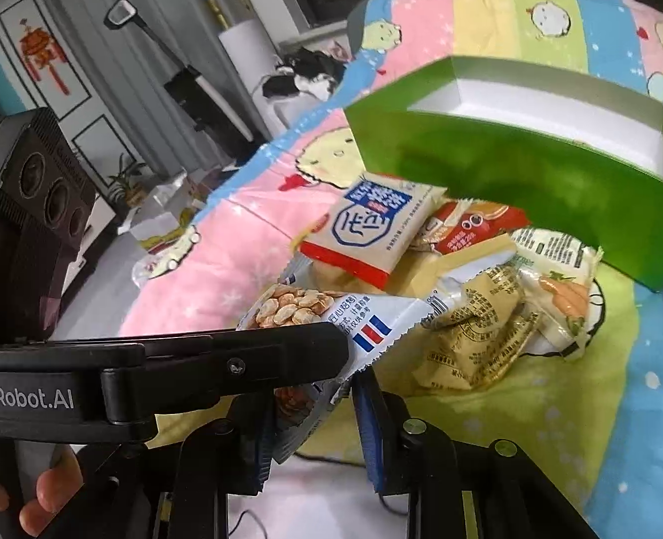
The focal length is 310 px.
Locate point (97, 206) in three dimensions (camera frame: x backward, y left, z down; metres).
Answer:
(-1.476, 1.431, -0.417)

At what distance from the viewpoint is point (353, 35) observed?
512 millimetres

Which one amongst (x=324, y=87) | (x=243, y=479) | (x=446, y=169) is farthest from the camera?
(x=324, y=87)

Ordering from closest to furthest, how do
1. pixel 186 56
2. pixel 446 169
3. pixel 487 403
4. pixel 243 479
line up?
pixel 243 479
pixel 487 403
pixel 446 169
pixel 186 56

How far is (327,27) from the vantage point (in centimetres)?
93.3

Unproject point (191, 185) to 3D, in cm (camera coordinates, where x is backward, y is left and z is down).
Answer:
(-84.4, 42.0, -26.0)

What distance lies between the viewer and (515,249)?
0.398 feet

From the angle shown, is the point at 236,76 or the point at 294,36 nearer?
the point at 294,36

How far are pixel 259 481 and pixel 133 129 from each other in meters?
2.367

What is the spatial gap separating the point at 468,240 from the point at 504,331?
61 millimetres

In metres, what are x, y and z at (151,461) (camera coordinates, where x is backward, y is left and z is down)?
(-0.058, 0.046, 0.049)

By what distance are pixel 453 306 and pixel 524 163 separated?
10.7cm

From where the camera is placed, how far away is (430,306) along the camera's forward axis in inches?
3.92

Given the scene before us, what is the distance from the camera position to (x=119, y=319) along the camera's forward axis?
1116 mm

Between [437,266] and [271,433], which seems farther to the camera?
[437,266]

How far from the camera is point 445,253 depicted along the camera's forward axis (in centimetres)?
16.2

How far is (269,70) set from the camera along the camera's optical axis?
911 mm

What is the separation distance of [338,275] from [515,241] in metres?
0.110

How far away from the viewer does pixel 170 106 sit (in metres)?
1.427

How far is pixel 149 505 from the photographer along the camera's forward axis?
0.047 metres

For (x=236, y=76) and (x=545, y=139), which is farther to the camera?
(x=236, y=76)

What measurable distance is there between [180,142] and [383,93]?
1.828 meters

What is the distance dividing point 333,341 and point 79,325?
1.766 meters
